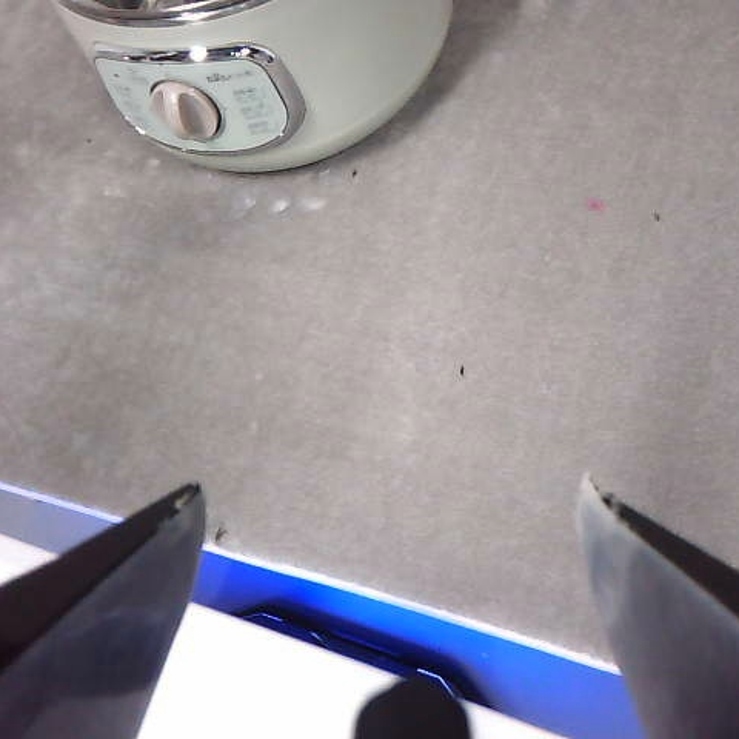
Moving straight along its axis, the tool tip reaches the level of the knob after 31.0 centimeters.
The sideways correction needed to align the end effector with the knob is 12.2 centimeters to the left.
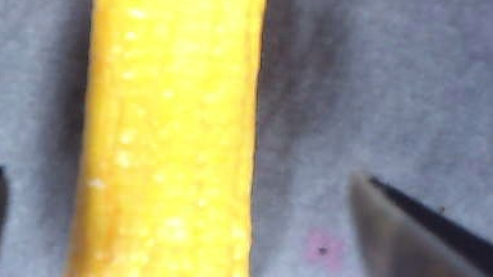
The sideways correction needed to align the end effector with the yellow corn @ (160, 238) is 0.7 centimeters to the left.
